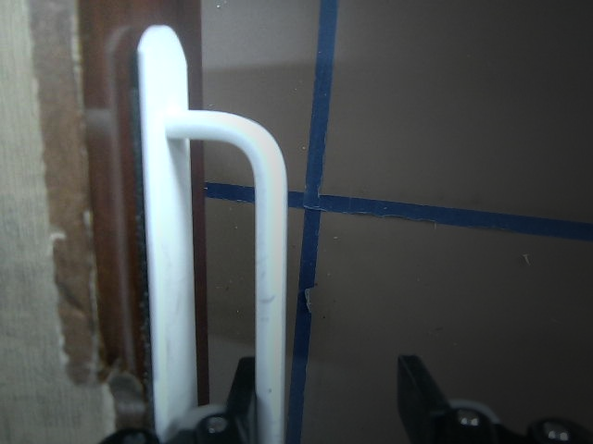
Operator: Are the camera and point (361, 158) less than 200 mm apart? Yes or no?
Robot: No.
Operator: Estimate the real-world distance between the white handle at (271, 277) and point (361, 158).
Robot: 141 mm.
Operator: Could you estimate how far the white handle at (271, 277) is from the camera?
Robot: 124 mm.
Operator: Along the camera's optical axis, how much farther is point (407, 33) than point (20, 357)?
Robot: 100 mm.
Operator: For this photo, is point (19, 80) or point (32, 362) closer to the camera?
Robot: Point (19, 80).
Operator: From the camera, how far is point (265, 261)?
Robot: 123 mm.
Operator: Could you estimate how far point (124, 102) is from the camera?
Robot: 113 mm.
